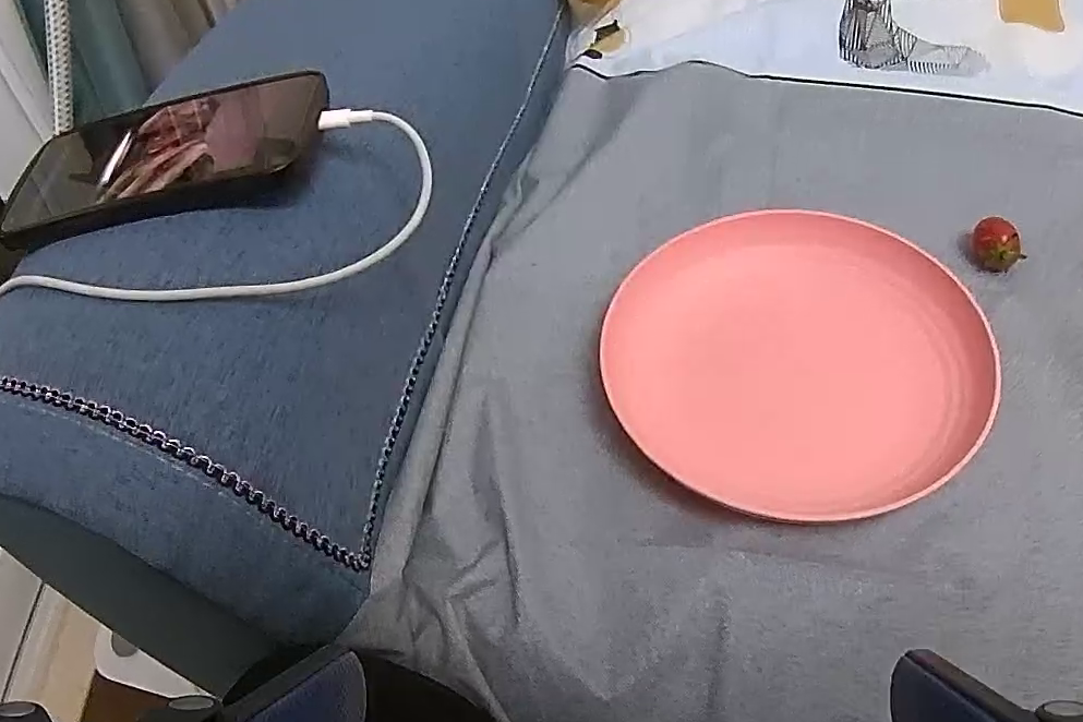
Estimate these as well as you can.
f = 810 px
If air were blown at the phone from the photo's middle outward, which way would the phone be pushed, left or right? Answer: Left.
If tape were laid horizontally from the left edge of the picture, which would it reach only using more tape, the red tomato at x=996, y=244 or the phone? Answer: The red tomato.
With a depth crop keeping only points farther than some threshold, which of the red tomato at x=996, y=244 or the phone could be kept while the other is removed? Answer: The red tomato.
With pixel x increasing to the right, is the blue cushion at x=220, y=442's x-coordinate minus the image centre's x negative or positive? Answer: Negative.
